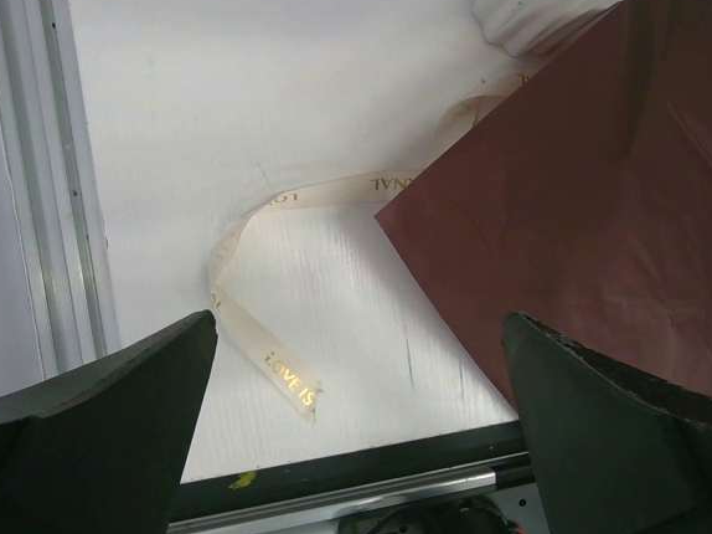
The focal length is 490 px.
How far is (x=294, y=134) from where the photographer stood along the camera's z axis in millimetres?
354

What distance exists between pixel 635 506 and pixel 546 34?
0.339 m

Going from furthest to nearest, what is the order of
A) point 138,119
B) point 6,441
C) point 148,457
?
point 138,119 → point 148,457 → point 6,441

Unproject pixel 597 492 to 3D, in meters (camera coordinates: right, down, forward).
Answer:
(0.045, 0.042, 0.089)

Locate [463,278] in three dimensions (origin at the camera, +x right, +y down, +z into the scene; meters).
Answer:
(0.071, 0.008, 0.321)

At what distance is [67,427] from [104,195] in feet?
0.989

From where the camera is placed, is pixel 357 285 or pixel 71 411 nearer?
pixel 71 411

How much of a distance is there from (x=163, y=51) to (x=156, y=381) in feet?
0.993

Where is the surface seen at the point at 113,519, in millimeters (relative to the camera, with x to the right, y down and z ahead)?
(-45, 47, 91)

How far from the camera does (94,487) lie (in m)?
0.084

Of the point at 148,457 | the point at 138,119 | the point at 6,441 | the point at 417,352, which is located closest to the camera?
the point at 6,441

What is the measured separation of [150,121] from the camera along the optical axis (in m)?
0.340

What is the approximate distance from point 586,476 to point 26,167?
16.08 inches

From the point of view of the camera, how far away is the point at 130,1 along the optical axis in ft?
1.094

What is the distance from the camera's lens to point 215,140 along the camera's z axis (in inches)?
13.63

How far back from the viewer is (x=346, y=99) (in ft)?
1.173

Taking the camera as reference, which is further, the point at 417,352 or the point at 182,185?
the point at 417,352

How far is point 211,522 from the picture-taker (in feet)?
1.205

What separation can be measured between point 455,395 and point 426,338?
0.053 m

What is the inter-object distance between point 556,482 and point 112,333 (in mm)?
328

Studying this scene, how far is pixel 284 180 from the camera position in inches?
13.95

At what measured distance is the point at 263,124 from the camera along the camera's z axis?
0.350 metres
